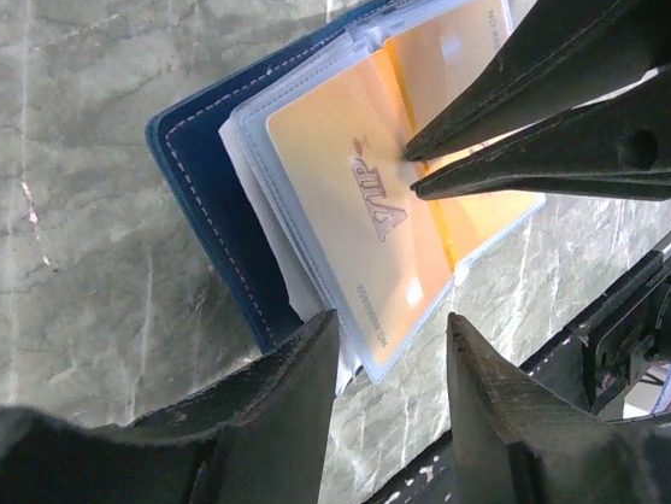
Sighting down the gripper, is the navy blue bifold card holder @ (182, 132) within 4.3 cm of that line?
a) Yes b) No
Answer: b
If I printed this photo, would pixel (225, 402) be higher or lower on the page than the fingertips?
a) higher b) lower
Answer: b
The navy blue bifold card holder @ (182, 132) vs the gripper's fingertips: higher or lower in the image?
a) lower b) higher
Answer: b
